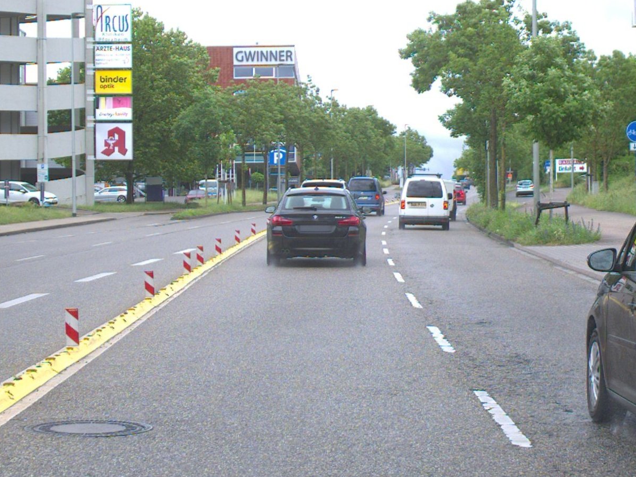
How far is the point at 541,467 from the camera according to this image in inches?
391

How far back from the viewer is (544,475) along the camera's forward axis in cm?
962

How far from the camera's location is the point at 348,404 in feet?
41.5

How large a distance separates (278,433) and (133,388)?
8.61 feet

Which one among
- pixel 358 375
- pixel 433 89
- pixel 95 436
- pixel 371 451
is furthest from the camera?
pixel 433 89

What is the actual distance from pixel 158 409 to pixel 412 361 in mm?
3877

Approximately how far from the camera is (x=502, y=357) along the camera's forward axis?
16281 millimetres

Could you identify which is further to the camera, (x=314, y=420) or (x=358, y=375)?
(x=358, y=375)

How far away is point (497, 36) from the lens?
7402cm

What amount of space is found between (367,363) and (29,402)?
13.0 feet

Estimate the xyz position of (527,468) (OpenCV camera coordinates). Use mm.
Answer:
(1131, 1233, 9797)

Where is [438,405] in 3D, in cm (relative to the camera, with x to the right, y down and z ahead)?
(84, 117, 1278)

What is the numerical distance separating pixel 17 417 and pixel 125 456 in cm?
171

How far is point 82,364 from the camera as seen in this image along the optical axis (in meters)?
15.5

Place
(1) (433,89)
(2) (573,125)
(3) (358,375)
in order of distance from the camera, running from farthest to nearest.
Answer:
1. (1) (433,89)
2. (2) (573,125)
3. (3) (358,375)

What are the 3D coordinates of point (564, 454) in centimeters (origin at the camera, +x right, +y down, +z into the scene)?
(143, 124, 1052)

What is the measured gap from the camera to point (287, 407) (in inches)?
488

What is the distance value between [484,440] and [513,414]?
49.0 inches

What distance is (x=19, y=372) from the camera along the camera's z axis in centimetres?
1494

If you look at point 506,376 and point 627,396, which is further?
point 506,376

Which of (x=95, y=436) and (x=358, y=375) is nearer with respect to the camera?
(x=95, y=436)

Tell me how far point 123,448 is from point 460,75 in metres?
57.9

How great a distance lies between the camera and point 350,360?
51.6 ft
